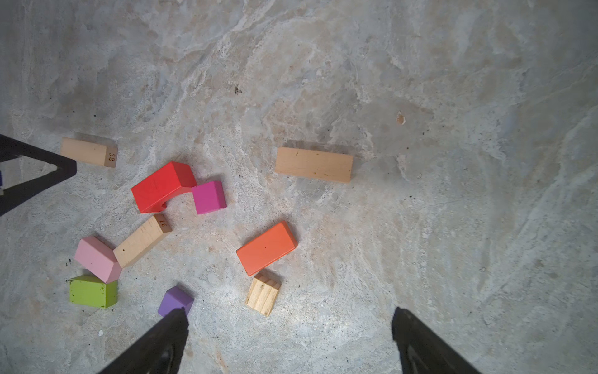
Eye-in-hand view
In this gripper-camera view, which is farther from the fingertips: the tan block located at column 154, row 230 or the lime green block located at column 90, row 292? The lime green block.
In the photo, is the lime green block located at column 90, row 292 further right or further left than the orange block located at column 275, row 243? Left.
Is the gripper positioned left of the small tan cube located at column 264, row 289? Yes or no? No.
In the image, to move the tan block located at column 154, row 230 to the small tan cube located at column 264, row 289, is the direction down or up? Down.
